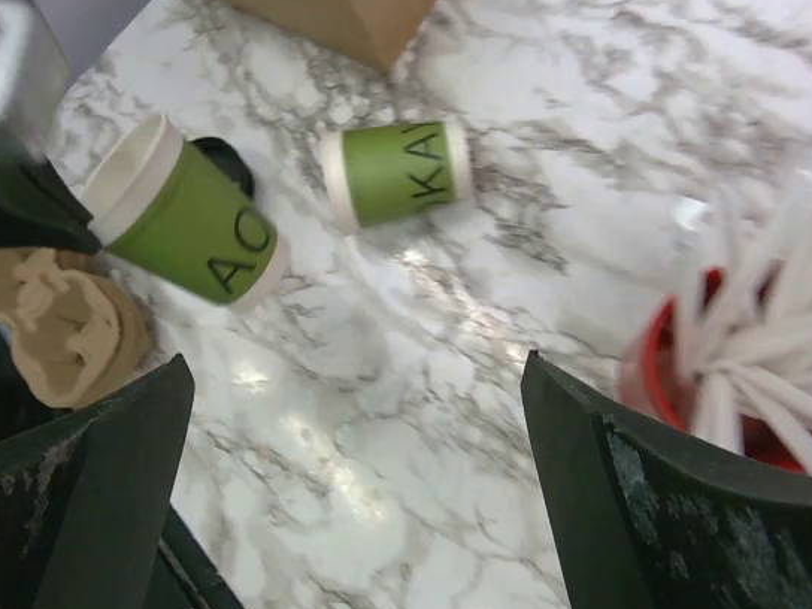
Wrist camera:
<question>How much jaw opening does the cup at 170,215 require?</question>
<answer>around 7.0 cm</answer>
<question>What is the length of the cup at 170,215 at its widest or tallest, whichever is longer?</question>
<answer>around 12.9 cm</answer>
